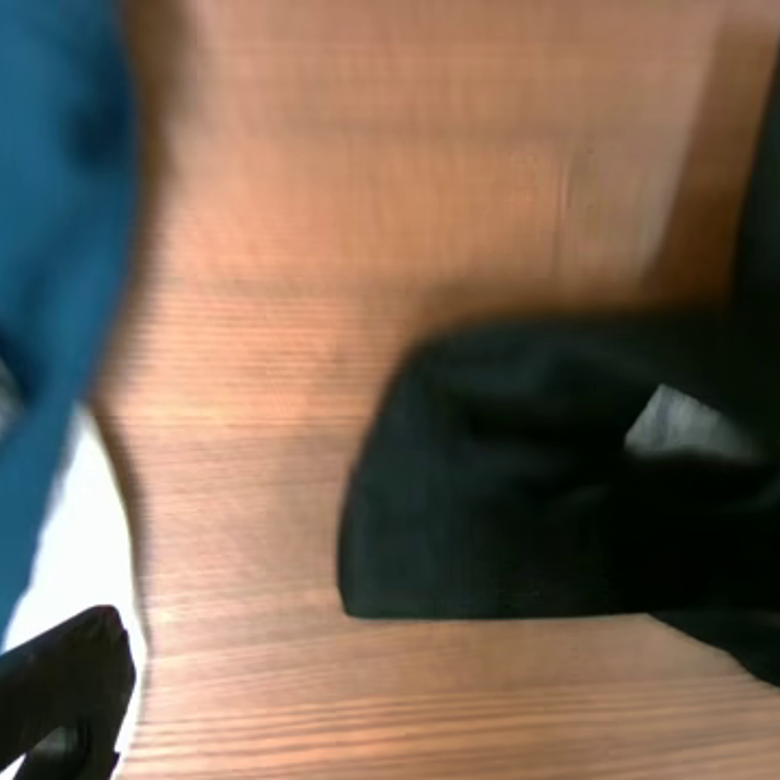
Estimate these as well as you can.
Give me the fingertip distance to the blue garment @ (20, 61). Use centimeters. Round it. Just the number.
17
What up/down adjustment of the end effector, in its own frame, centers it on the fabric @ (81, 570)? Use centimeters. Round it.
9 down
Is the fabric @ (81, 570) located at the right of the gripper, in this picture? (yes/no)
No
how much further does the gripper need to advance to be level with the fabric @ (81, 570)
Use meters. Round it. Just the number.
0.11
